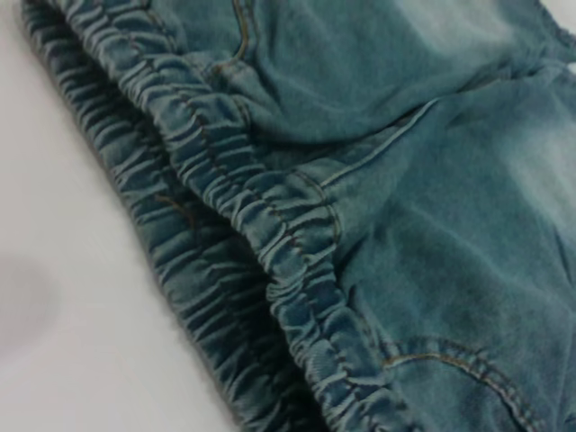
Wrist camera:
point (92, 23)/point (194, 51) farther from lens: point (194, 51)
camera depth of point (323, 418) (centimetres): 21.2
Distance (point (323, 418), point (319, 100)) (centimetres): 16.0
